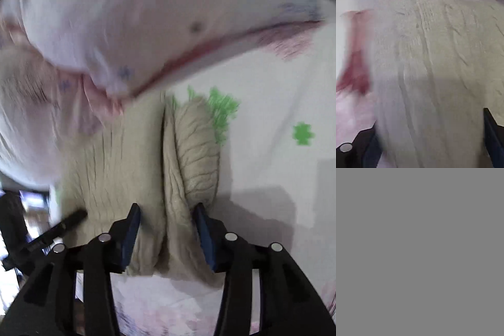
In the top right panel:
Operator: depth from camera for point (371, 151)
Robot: 8.8 centimeters
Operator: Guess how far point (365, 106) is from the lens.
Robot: 15.1 centimeters
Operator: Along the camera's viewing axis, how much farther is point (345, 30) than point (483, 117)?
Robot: 4.8 centimeters
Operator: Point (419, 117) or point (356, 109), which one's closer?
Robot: Point (419, 117)
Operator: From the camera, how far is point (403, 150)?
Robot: 10.2 centimeters
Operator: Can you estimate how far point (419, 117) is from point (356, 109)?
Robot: 7.2 centimeters
